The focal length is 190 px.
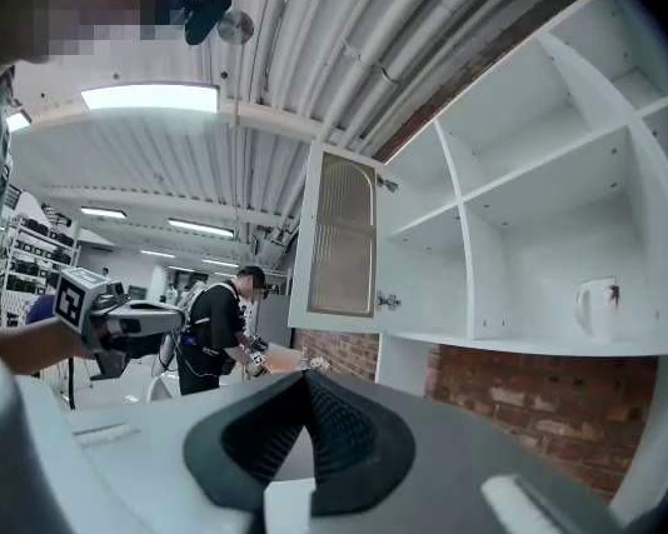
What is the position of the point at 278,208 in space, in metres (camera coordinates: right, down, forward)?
(-0.922, -1.010, 3.071)

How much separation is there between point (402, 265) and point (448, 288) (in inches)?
8.00

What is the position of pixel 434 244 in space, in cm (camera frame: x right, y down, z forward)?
(36.1, -8.3, 65.6)

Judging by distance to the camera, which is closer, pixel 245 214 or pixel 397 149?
pixel 397 149

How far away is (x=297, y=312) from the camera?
496 mm

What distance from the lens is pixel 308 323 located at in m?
0.50

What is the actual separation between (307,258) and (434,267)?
49.9cm

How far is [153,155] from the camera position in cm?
162.1

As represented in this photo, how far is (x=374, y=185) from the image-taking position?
0.70 metres

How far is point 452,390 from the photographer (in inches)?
23.16

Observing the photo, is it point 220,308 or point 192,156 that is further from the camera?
point 192,156

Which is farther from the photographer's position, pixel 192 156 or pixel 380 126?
pixel 192 156

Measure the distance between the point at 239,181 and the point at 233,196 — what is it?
49.0cm

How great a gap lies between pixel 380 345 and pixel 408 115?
139.9cm

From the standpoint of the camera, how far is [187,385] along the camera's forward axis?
3.192 ft

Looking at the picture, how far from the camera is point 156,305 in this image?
0.21 metres

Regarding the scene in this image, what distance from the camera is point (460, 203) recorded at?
426mm

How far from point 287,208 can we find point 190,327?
68.04 inches

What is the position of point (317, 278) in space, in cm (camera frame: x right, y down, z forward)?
(-4.8, 3.2, 53.8)

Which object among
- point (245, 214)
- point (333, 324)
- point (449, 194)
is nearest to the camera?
point (333, 324)

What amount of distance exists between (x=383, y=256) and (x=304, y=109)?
61.59 inches

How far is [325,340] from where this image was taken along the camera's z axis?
5.437 ft

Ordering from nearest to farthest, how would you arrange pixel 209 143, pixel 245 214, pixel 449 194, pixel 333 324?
1. pixel 333 324
2. pixel 449 194
3. pixel 209 143
4. pixel 245 214
